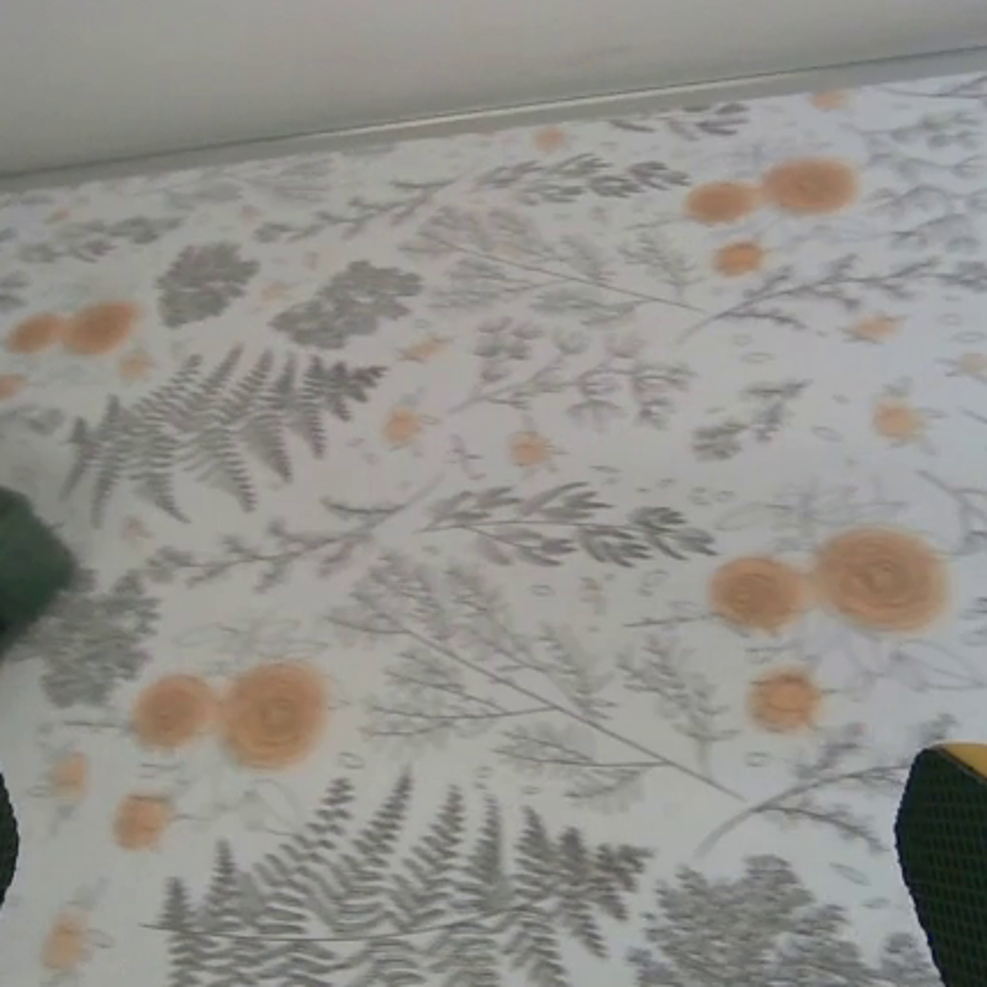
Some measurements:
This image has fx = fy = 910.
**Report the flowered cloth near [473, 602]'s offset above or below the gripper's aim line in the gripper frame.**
12.2 cm down.

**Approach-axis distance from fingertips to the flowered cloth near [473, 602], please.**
About 20.8 cm.

